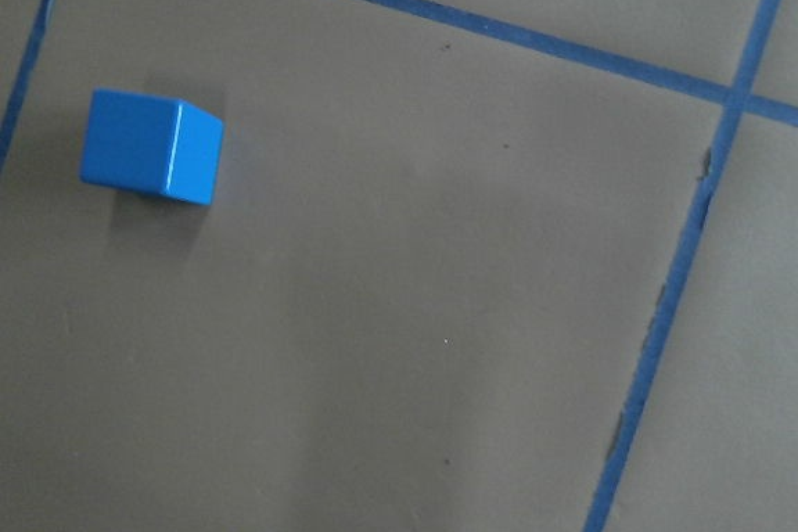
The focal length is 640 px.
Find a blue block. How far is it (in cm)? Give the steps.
Position in the image: (155, 146)
Edge pixels: (144, 191), (160, 97)
Apparent size = √((160 - 144)² + (191 - 97)²) = 95 px
Physical size ≈ 4.9 cm
Depth = focal length · physical size / apparent size = 640 · 4.9 / 95 = 33.0 cm
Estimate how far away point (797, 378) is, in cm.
33.7
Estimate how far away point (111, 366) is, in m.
0.380
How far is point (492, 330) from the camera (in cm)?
35.5
